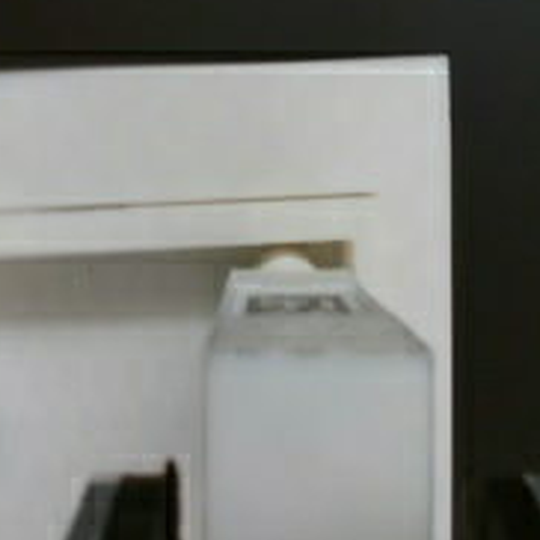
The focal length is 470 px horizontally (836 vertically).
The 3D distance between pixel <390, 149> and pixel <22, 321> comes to 0.118 meters.
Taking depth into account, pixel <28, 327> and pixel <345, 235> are 0.103 meters apart.
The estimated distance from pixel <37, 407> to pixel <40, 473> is 0.012 meters.
